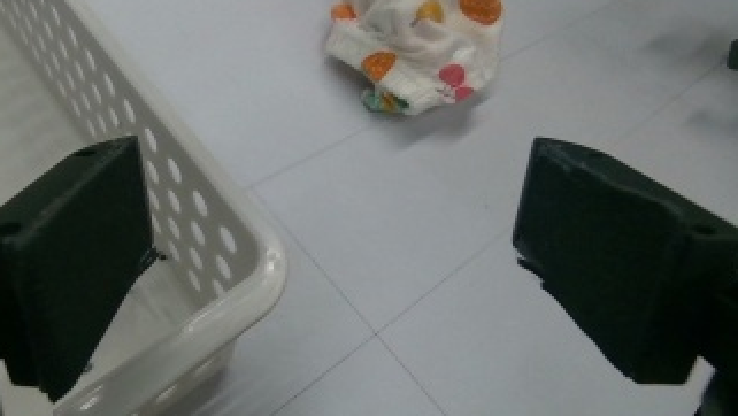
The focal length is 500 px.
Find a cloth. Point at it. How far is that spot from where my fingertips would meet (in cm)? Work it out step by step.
Where the fingertips would meet: at (318, 192), depth ≈ 10.8 cm
Cloth: at (417, 14), depth ≈ 26.6 cm
Forward = object depth - fingertip depth = 26.6 - 10.8 = 15.8 cm
Right of the fingertips ≈ 6.0 cm
Down from the fingertips ≈ -10.2 cm
Total distance = √(forward² + right² + down²) = √(15.8² + 6.0² + (-10.2)²) = 19.7 cm
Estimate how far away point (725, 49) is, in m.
0.398
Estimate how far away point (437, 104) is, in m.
0.277
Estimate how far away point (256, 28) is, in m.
0.321
